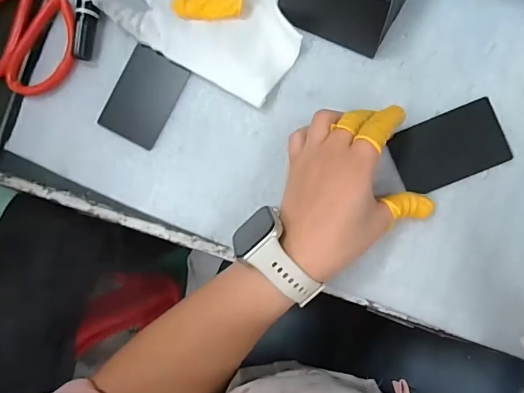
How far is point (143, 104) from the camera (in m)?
0.336
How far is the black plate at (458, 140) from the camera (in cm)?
31.9
